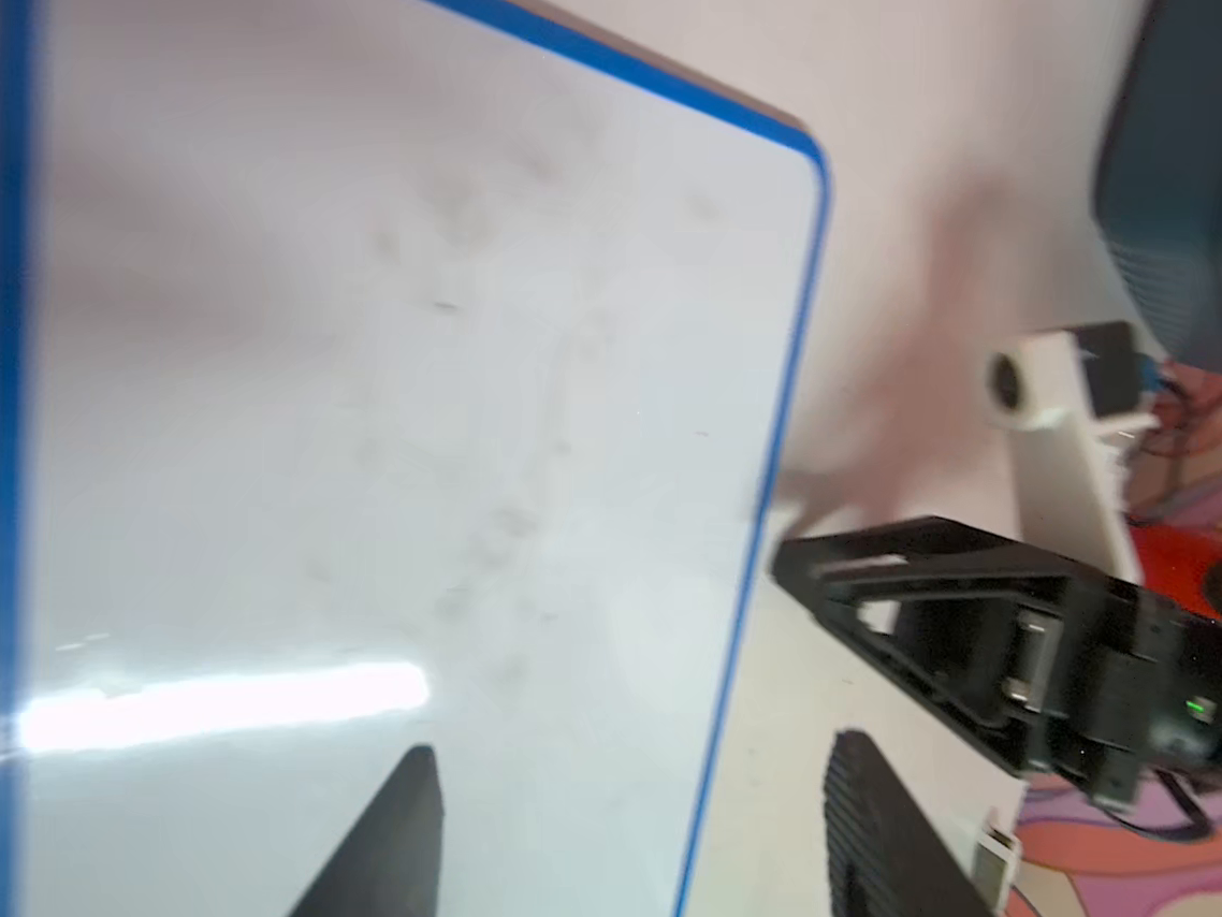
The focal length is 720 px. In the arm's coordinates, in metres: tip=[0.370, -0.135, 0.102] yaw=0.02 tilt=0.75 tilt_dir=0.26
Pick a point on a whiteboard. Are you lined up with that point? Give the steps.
Whiteboard: at (402, 276)
Going straight down, the gripper lands at: (339, 537)
Error right in the image ≈ 0.019 m
Error up in the image ≈ 0.052 m
Image right, in the arm's axes = (cos(yaw), sin(yaw)) = (cos(0.02), sin(0.02)) = (1.000, 0.020)
Image up, in the arm's axes = (-sin(yaw), cos(yaw)) = (-0.020, 1.000)
Move = error right * image right + error up * image up = 0.019 * (1.000, 0.020) + 0.052 * (-0.020, 1.000) = (0.018, 0.052) m
New position = tip + move = (0.370, -0.135) + (0.018, 0.052) = (0.388, -0.083) m
Length of the move = sqrt(0.018^2 + 0.052^2) = 0.055 m
Lined up (within 0.02 m)? 0.055 >= 0.02, so no
